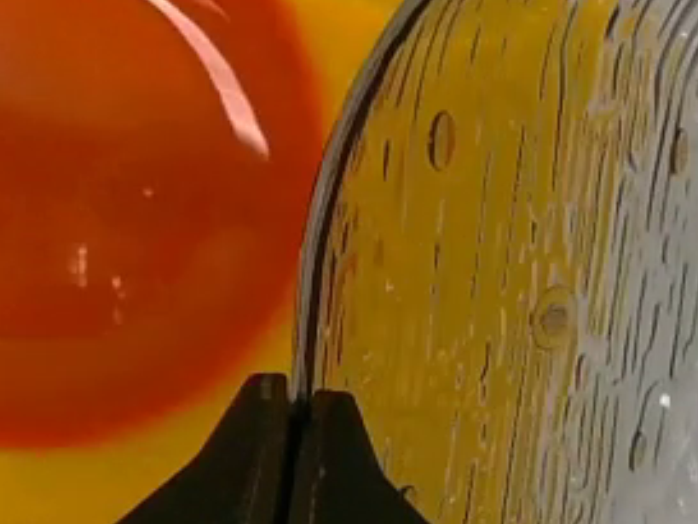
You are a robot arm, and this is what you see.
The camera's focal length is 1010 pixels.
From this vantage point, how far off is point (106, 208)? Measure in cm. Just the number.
27.8
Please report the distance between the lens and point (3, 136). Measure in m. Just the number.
0.267
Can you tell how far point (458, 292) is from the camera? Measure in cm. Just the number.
18.1
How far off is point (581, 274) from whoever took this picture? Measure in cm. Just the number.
19.6
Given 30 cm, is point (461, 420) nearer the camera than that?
Yes.
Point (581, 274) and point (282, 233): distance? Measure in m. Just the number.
0.111
